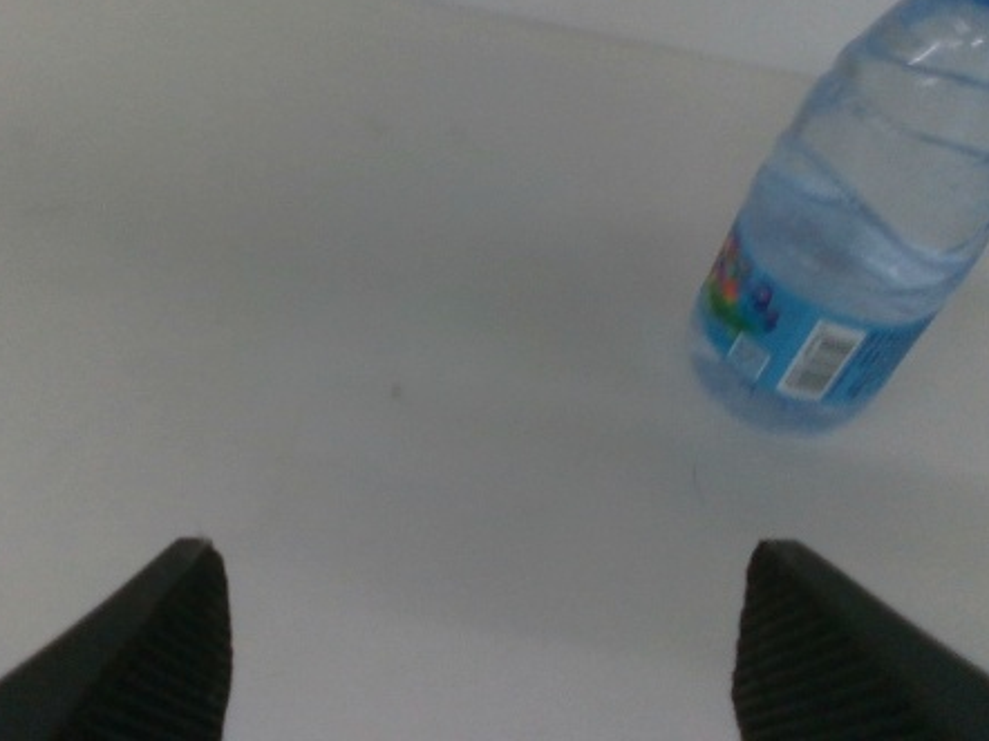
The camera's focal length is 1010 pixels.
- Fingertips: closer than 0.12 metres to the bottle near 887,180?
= No
